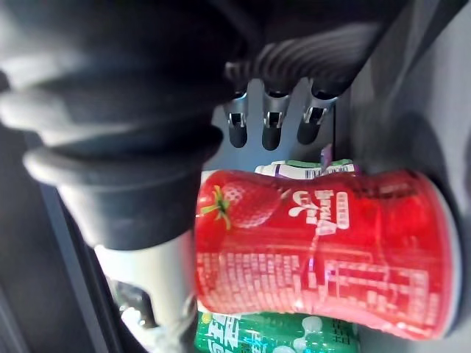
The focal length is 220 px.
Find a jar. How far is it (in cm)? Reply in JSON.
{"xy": [324, 250], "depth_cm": 7.9}
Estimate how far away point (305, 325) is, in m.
0.21
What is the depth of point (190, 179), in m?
0.06
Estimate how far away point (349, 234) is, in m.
0.08
